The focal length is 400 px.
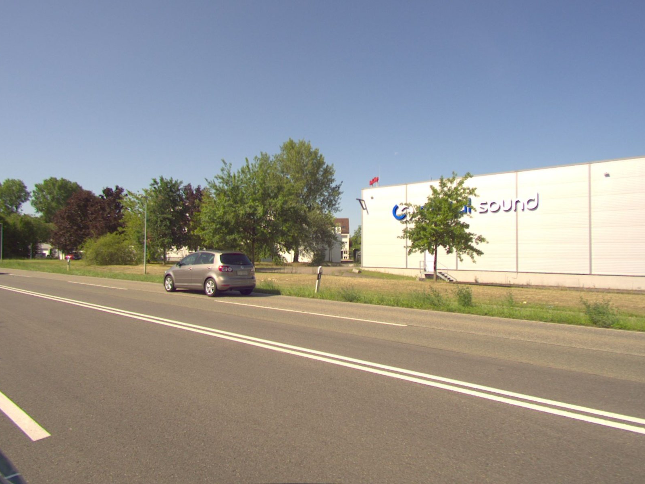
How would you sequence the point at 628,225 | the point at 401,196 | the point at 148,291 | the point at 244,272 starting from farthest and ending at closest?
the point at 401,196 > the point at 628,225 > the point at 148,291 > the point at 244,272

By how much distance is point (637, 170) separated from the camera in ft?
98.8

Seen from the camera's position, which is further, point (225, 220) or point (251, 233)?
point (251, 233)

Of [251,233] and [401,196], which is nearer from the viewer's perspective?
[251,233]

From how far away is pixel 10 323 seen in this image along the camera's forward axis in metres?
7.88

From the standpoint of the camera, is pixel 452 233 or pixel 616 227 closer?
pixel 452 233

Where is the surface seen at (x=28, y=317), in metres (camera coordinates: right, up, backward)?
(-6.46, -1.61, -8.44)

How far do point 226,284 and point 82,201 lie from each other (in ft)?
177

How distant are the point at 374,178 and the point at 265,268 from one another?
3324 cm

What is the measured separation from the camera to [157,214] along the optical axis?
3726 centimetres

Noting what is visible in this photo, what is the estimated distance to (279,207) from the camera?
27.8 meters

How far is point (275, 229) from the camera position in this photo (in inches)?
1121

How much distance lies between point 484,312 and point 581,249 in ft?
87.2

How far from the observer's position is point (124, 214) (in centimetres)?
4846

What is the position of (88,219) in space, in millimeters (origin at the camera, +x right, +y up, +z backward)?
(-34152, 3174, -56677)

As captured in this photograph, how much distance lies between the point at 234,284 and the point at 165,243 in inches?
1039

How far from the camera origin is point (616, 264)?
30.7m

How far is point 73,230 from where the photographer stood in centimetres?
5547

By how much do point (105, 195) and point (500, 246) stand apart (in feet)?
156

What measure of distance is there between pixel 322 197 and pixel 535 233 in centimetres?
2755

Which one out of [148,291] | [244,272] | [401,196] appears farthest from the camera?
[401,196]

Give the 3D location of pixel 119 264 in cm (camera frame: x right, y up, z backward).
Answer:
(-1983, -214, -3822)

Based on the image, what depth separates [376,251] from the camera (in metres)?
42.8
